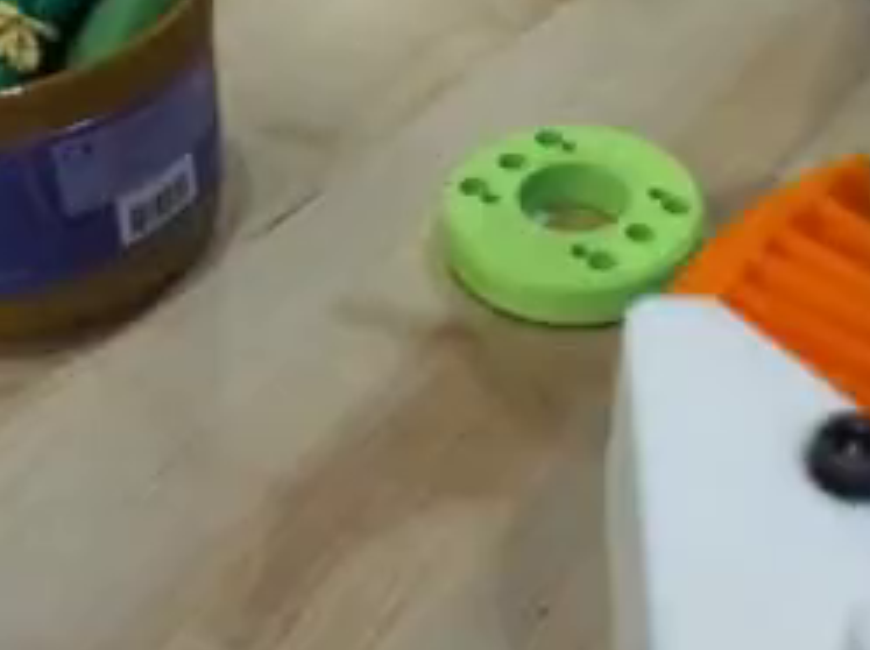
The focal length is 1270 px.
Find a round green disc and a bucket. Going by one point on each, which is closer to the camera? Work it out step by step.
Round green disc: at (571, 204), depth ≈ 45.2 cm
Bucket: at (12, 204), depth ≈ 35.8 cm
Depths: 35.8 < 45.2
Closer to the camera: bucket
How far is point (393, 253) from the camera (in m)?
0.438
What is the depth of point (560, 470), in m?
0.363
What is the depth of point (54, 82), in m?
0.342
